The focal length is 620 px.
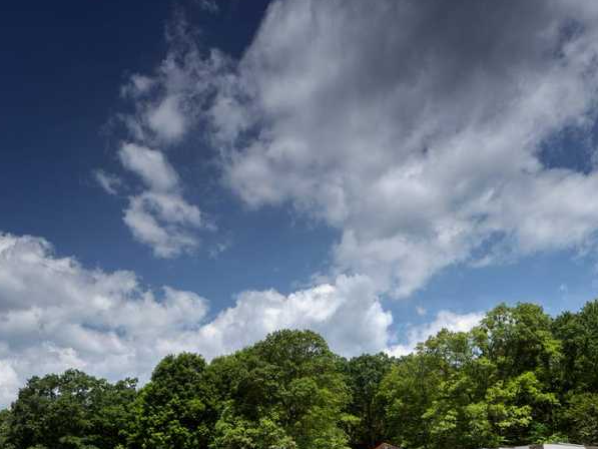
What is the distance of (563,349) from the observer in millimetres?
61821

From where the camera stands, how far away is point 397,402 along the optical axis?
65061 millimetres

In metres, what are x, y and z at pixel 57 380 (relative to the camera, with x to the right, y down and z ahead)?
(-22.59, 14.63, 57.25)

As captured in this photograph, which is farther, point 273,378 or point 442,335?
point 442,335

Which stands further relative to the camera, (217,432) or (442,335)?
(442,335)

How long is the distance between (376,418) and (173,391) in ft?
106

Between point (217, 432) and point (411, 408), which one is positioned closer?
point (217, 432)

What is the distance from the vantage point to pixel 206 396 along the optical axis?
55965 mm

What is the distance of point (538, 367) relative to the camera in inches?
2350

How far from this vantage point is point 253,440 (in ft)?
158

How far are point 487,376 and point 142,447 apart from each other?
32510 millimetres

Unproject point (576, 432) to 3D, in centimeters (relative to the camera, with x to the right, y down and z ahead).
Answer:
(2432, 1832, 5457)

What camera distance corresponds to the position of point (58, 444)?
179 ft

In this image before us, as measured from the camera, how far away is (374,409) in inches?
3076

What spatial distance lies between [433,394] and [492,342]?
7856mm

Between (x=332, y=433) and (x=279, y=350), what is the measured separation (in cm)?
829

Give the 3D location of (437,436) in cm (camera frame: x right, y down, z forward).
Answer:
(1329, 2049, 5959)

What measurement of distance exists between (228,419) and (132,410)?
11.0 meters

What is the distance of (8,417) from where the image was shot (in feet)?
187

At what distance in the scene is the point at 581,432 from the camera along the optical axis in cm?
5358

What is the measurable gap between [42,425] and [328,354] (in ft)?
85.8
